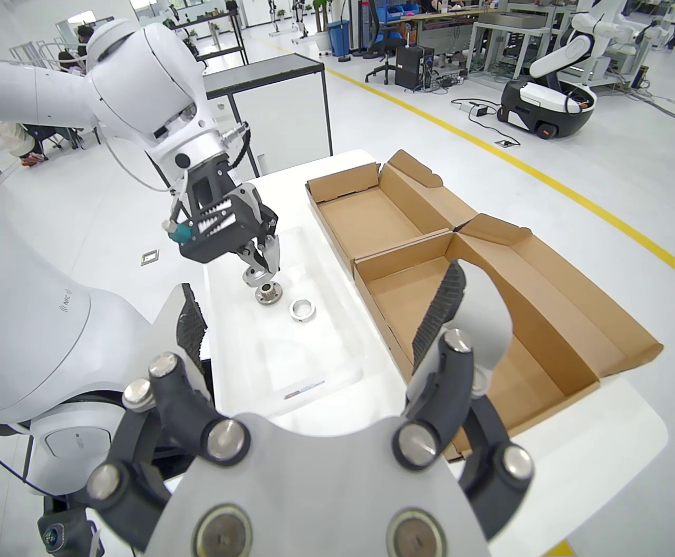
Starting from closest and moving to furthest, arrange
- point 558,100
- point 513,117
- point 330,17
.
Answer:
point 558,100 → point 513,117 → point 330,17

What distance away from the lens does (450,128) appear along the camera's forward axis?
2.356 metres

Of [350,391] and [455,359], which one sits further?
[350,391]

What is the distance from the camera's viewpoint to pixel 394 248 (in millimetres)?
484

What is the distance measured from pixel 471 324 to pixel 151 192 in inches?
109.32

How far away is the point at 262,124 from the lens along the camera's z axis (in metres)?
1.012

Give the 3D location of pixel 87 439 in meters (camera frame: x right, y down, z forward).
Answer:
(-0.375, 0.273, 0.374)

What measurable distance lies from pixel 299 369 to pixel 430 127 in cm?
273.9

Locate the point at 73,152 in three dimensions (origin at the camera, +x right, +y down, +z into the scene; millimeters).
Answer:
(-3681, -1678, 3516)

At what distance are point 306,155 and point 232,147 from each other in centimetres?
94.1

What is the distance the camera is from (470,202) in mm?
1675

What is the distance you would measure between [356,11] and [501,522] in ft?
19.295

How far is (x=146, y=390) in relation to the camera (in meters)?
0.072

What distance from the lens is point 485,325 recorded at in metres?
0.077

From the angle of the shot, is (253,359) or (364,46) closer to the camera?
(253,359)

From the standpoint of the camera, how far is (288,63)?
1.014 metres

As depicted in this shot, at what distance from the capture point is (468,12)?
9.566 ft

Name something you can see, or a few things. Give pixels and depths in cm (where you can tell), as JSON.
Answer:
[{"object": "small ring", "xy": [302, 310]}, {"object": "flanged hub", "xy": [269, 294], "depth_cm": 50.6}]
